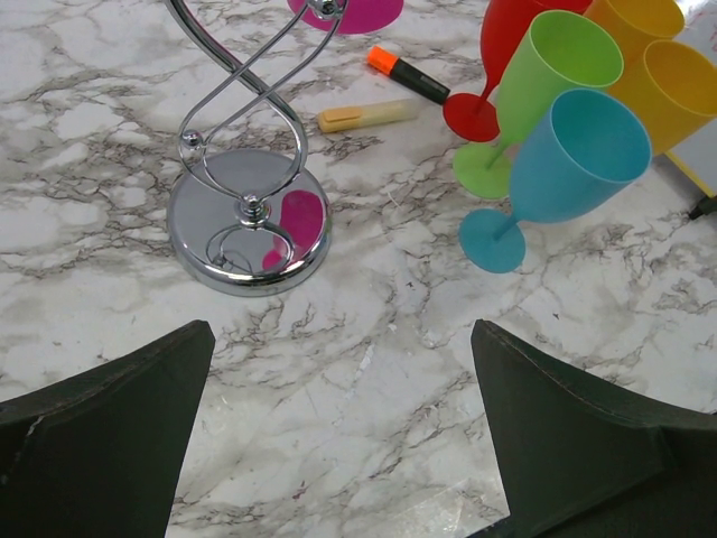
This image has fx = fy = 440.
[request] please estimate depth for pixel (245, 19)
(Unit: cm) Answer in a sentence.
[reply] Judging by eye, pixel (245, 19) is 51.5 cm from the camera.
[request] What's the camera's distance to pixel (121, 211)? (Unit: cm) Answer in a sentence.
[reply] The depth of pixel (121, 211) is 38.9 cm.
[request] Where along the depth axis is pixel (264, 228), counting from the camera? (Unit: cm) Answer in a sentence.
[reply] In this image, the depth of pixel (264, 228) is roughly 38.8 cm.
[request] Distance, pixel (299, 182) to pixel (121, 211)? (Unit: cm) Tell me briefly.
[reply] Straight-line distance, pixel (299, 182) to pixel (121, 211): 16.1 cm.
[request] depth from camera for pixel (648, 430)
(Unit: cm) Answer in a sentence.
[reply] Along the camera's viewing axis, pixel (648, 430) is 5.9 cm out.
[request] Depth to pixel (448, 419), please. (Unit: cm) Answer in a sentence.
[reply] The distance from the camera to pixel (448, 419) is 37.5 cm.
[request] Pixel (245, 19) from pixel (180, 80), distance? (Unit: cm) Answer in a sentence.
[reply] As the crow flies, pixel (245, 19) to pixel (180, 80) is 12.4 cm.
